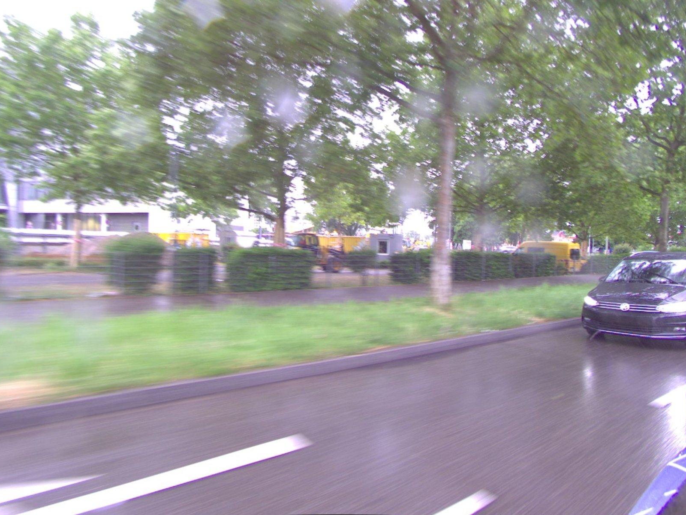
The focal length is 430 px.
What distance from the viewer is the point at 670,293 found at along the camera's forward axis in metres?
7.22

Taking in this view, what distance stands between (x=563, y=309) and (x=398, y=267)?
409 inches

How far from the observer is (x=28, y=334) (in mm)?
6751

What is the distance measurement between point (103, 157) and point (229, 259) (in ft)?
22.2

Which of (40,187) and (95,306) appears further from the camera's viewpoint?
(40,187)

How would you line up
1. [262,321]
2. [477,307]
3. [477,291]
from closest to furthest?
[262,321], [477,307], [477,291]

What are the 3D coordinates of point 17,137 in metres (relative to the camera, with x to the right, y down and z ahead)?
(-17.02, -6.03, 22.07)

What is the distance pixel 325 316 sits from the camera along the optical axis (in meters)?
8.72

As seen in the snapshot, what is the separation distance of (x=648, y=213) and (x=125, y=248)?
38.2 metres

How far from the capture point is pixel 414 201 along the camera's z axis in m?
23.6

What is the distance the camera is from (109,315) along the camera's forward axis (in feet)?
27.8

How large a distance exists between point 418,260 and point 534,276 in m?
9.56

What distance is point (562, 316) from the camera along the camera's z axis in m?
9.66

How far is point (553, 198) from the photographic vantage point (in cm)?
2707

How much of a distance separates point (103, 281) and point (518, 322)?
1181cm

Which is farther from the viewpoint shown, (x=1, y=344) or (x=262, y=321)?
(x=262, y=321)

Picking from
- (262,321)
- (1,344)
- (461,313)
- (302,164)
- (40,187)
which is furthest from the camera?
(40,187)

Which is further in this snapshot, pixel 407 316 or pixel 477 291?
pixel 477 291

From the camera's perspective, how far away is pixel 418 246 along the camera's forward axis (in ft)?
65.5

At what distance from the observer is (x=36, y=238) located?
33.7 m

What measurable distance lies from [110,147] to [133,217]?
47.2 m

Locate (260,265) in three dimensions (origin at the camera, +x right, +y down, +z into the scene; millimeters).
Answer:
(-2955, 267, 15301)

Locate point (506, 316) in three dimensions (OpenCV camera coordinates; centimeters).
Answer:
(333, 116, 869)
